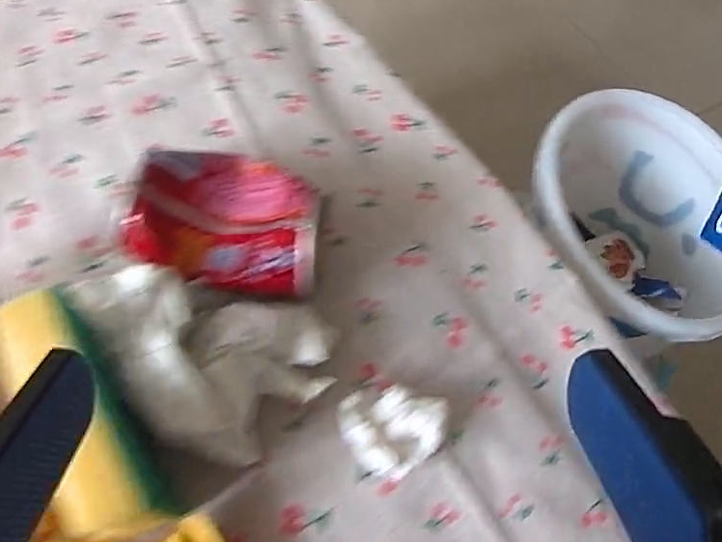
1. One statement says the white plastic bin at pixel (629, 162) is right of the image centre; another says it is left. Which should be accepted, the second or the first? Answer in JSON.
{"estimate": "the first"}
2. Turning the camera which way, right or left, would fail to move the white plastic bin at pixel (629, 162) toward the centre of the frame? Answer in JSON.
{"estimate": "left"}
